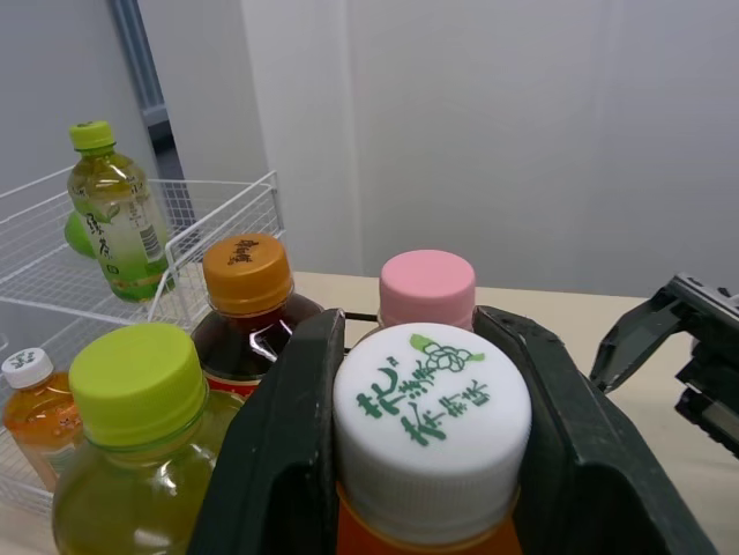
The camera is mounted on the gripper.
Prompt: how far away is the surface at (275,115) from the camera in this shot
[A] 160.1 cm [B] 85.2 cm
Response: [B] 85.2 cm

Prompt: Which of the surface at (542,345) or the surface at (97,150) is the shorter distance from the camera?
[A] the surface at (97,150) [B] the surface at (542,345)
Response: [B] the surface at (542,345)

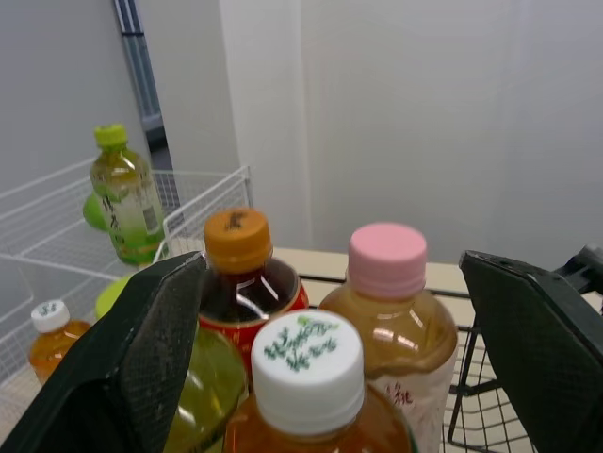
Prompt: how far away is the surface at (275,409) from the camera in this shot
[A] 8.8 cm [B] 13.6 cm
Response: [A] 8.8 cm

Prompt: Which of the surface at (183,158) or the surface at (426,369) is the shorter distance from the camera?
[A] the surface at (426,369) [B] the surface at (183,158)
Response: [A] the surface at (426,369)

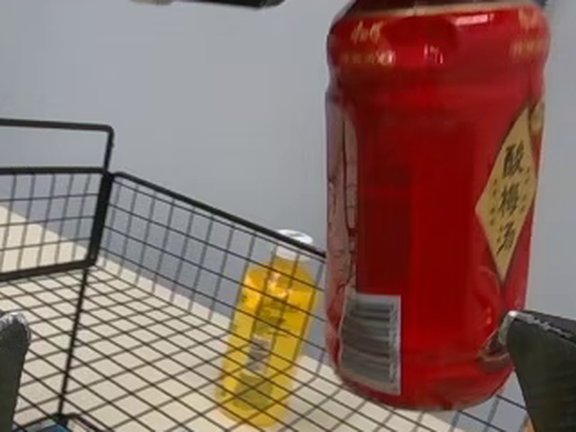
Prompt: how far away is the surface at (490,208) from the camera in this shot
[A] 4.6 cm [B] 19.2 cm [C] 9.4 cm
Response: [B] 19.2 cm

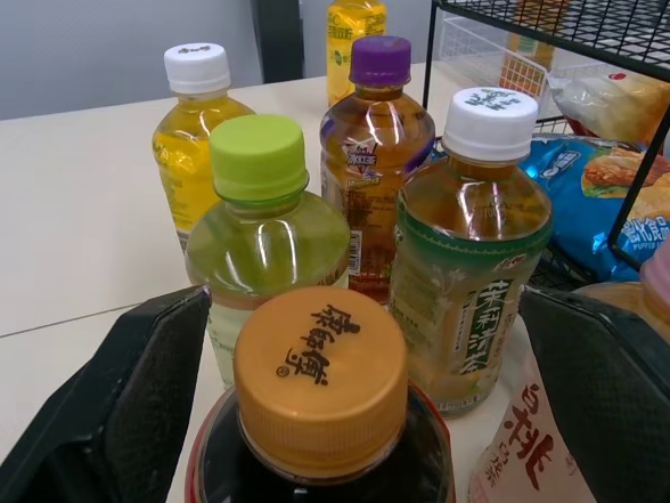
Prompt: how far away is the surface at (304,66) from the camera in this shot
[A] 54.2 cm [B] 112.8 cm [C] 78.1 cm [D] 37.5 cm
Response: [C] 78.1 cm

